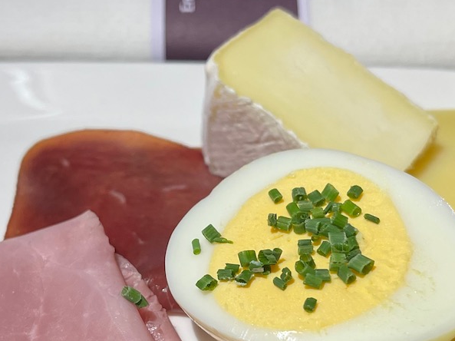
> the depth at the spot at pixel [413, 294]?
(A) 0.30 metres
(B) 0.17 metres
(B)
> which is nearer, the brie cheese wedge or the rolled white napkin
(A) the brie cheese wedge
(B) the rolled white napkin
(A)
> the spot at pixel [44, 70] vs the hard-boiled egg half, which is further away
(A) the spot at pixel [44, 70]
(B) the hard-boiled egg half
(A)
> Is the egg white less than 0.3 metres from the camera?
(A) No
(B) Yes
(B)
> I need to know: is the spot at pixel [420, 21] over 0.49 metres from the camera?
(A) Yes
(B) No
(B)
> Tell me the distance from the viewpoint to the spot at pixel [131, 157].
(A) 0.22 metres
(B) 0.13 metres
(A)
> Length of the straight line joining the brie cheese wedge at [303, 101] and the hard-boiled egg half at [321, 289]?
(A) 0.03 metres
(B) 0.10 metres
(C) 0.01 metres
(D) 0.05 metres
(D)
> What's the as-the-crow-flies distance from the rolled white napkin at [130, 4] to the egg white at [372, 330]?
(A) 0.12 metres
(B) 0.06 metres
(A)
